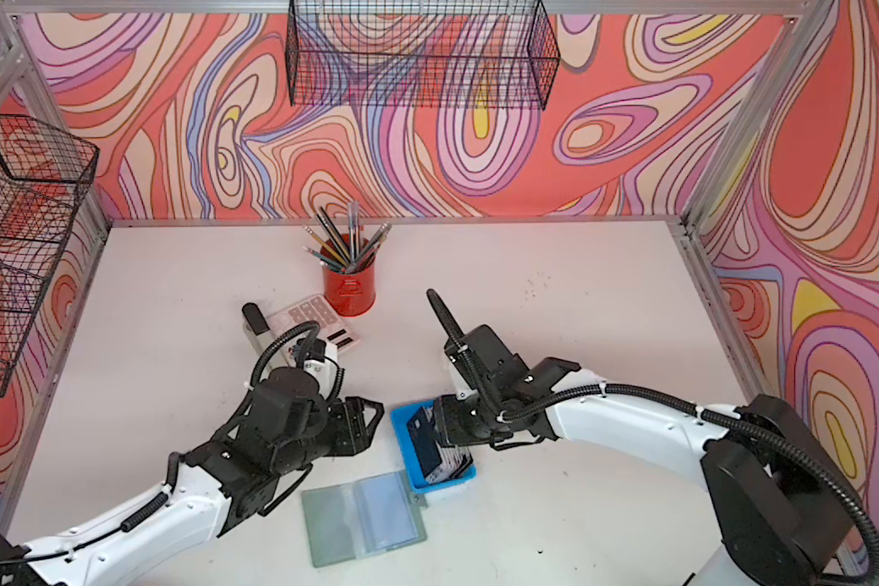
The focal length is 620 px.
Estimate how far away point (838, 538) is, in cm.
46.9
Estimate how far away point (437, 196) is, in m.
1.247
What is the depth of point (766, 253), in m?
1.060
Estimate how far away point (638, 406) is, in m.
0.565
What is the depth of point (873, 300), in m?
0.829
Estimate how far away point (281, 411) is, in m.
0.632
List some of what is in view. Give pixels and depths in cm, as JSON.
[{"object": "grey stapler black tip", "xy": [249, 311], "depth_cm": 103.7}, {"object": "pens and pencils bunch", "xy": [348, 253], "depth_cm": 106.4}, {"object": "red metal pen cup", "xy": [348, 295], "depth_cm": 104.4}]
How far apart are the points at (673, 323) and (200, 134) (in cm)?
92.1
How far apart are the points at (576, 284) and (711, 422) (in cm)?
65.8
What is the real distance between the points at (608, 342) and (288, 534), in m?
0.614
